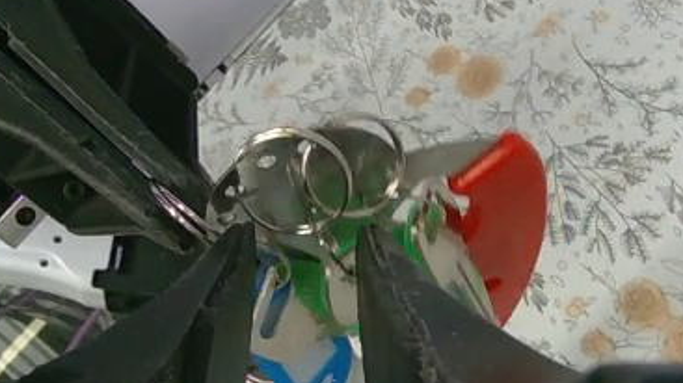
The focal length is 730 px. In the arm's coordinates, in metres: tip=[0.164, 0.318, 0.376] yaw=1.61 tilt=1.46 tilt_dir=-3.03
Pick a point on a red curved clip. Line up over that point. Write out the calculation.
Red curved clip: pixel (492, 220)
Where the gripper would land: (328, 255)
Error right in the image ~ 0.026 m
Error up in the image ~ 0.015 m
Image right, in the arm's axes = (cos(yaw), sin(yaw)) = (cos(1.61), sin(1.61)) = (-0.039, 0.999)
Image up, in the arm's axes = (-sin(yaw), cos(yaw)) = (-0.999, -0.039)
Move = error right * image right + error up * image up = 0.026 * (-0.039, 0.999) + 0.015 * (-0.999, -0.039) = (-0.016, 0.025) m
Goal = tip + move = (0.164, 0.318) + (-0.016, 0.025) = (0.148, 0.343) m
Distance to move = sqrt((-0.016)**2 + 0.025**2) = 0.030 m
Already lined up (within 0.02 m)? 0.030 >= 0.02, so no
